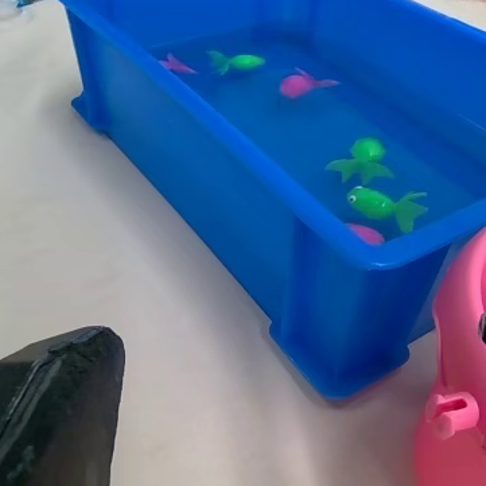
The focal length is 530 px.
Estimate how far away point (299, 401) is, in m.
0.217
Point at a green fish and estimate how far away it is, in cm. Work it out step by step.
Position in the image: (373, 203)
Opposite edges: (353, 206), (424, 213)
Span in pixels = sqrt((424 - 353)^2 + (213 - 206)^2) = 71 px
True span ≈ 3.9 cm
Depth = focal length * true span / span in pixels = 530 * 3.9 / 71 = 29.1 cm
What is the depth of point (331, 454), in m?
0.202
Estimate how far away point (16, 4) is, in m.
0.472
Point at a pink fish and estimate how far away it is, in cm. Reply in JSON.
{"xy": [299, 85], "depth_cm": 37.7}
